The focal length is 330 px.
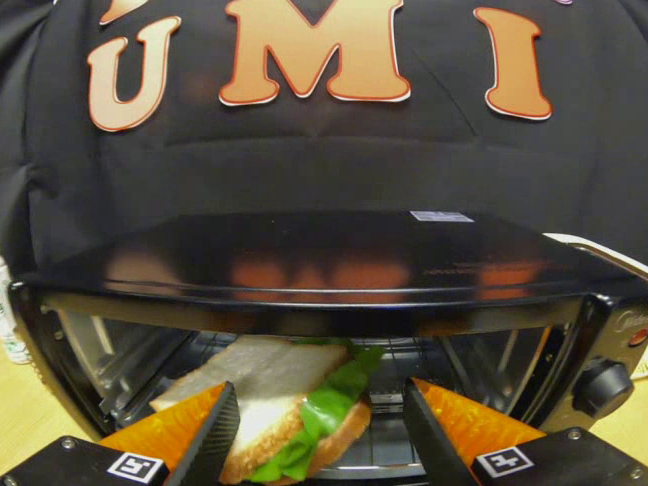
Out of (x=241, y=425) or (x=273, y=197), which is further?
(x=273, y=197)

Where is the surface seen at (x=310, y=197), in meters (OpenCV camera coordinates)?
(-0.023, -0.090, 0.559)

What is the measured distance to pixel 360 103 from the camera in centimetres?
51.0

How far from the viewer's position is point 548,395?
10.5cm

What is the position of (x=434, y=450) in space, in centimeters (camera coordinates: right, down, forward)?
(3.9, 8.2, 8.7)

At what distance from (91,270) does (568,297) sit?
206mm

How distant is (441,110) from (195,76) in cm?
45.9

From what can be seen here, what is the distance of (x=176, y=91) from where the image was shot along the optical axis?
528mm

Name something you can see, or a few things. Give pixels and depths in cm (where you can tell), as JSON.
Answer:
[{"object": "control knob", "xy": [602, 388]}, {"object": "wire rack", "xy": [392, 450]}, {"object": "sandwich", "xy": [292, 415], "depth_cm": 12.9}, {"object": "toaster oven", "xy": [327, 300], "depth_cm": 10.1}]

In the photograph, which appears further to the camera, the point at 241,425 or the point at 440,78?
the point at 440,78

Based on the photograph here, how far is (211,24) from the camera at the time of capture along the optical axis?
0.483m

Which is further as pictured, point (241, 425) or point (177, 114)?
point (177, 114)

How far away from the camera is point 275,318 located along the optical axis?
0.330ft

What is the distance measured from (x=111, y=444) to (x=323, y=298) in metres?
0.095

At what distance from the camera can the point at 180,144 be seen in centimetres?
55.6

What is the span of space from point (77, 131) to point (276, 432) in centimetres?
81.5

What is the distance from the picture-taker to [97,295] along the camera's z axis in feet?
0.348

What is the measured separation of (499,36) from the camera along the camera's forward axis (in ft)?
1.442
